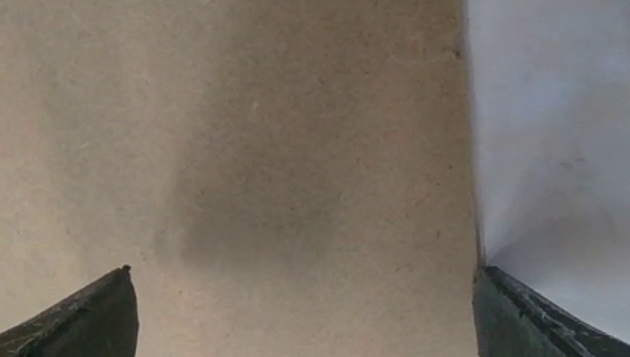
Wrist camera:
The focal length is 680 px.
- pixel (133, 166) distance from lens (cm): 16.0
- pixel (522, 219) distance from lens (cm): 13.6
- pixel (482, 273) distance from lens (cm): 14.3
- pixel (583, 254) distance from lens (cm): 13.4
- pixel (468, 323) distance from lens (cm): 15.6
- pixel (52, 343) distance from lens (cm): 10.0
